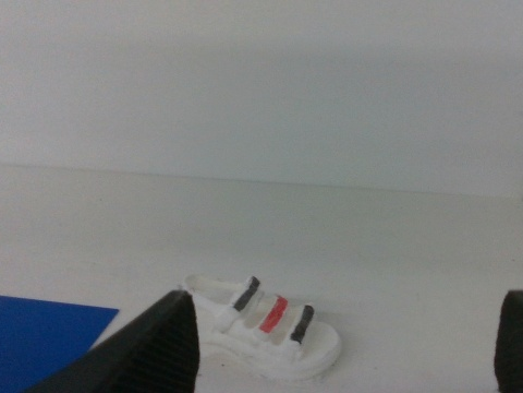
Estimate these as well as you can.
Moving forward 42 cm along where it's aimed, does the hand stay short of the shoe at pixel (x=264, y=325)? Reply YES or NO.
NO.
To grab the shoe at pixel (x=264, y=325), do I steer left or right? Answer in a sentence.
In this image, the shoe at pixel (x=264, y=325) sits on the gripper's left.
